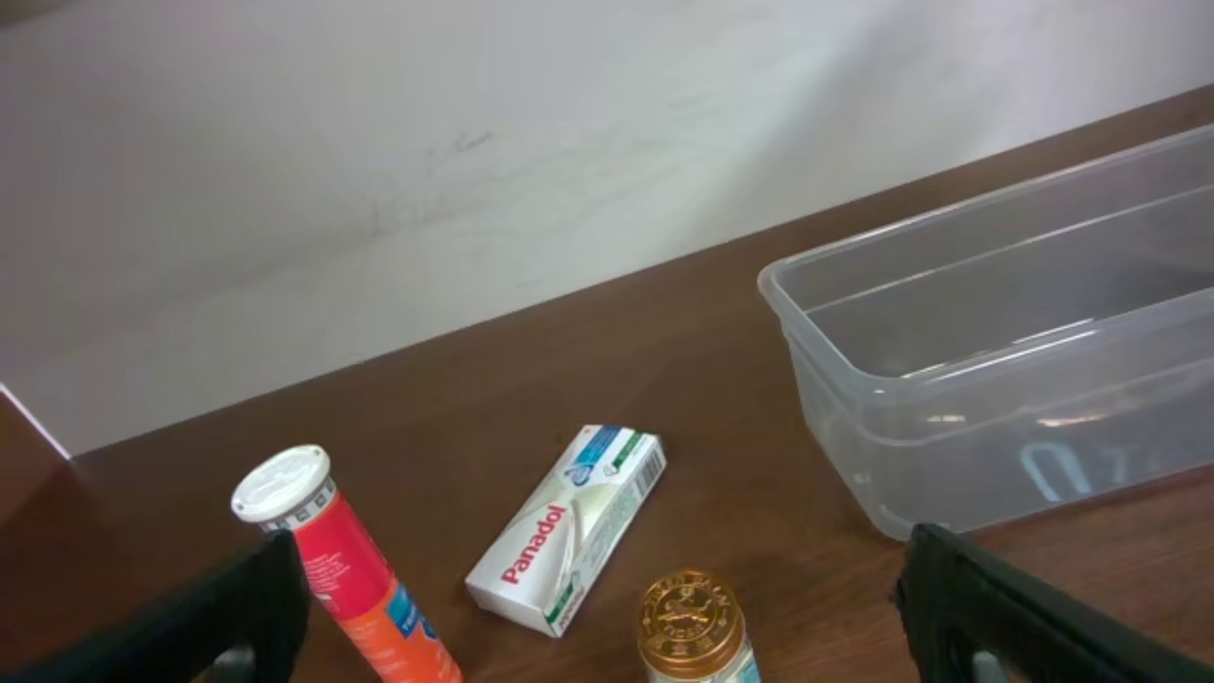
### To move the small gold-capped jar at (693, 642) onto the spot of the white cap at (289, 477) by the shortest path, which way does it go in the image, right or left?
left

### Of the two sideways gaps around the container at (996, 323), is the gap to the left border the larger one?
yes

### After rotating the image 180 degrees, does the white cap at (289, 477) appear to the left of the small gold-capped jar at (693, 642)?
no

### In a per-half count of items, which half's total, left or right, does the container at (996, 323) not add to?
left

